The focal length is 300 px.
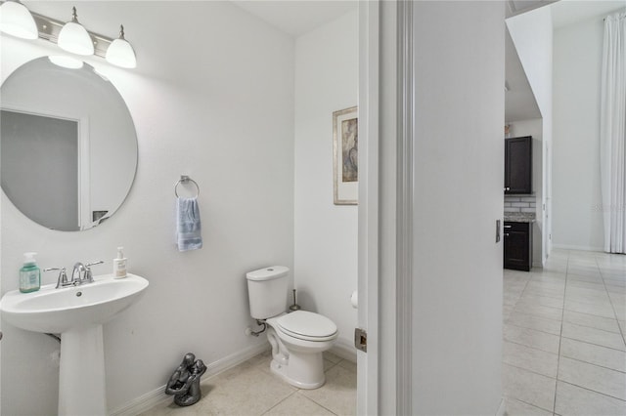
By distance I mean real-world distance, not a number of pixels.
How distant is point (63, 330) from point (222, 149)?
1.42 m

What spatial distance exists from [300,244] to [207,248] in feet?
2.96

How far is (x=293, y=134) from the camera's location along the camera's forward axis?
2834mm

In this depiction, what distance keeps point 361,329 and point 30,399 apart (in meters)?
1.76

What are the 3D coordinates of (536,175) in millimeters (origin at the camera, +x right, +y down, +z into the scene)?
(3674, -539, 4992)

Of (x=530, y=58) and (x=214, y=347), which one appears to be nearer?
(x=214, y=347)

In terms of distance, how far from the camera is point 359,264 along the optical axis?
0.76 m

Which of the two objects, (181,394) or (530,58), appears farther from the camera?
(530,58)

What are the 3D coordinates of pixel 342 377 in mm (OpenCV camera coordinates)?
(217, 1232, 2205)

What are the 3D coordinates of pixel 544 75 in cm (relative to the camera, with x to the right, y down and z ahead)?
(371, -213, 487)

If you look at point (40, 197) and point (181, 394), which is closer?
point (40, 197)

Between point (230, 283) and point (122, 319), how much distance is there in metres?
0.74

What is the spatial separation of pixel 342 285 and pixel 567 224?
6672 millimetres

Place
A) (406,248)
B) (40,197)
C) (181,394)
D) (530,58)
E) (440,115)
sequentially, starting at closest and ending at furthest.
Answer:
(406,248)
(440,115)
(40,197)
(181,394)
(530,58)

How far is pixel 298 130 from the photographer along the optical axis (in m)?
2.81

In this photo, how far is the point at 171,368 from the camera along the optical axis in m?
1.98

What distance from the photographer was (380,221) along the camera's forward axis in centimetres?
72

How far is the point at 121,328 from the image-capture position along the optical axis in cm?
176

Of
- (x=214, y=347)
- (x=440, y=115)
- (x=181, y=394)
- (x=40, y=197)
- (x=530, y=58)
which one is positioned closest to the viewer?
(x=440, y=115)

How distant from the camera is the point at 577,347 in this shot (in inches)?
97.8

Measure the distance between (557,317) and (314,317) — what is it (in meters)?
2.59

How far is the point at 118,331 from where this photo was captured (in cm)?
174

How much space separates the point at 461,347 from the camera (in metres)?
1.10
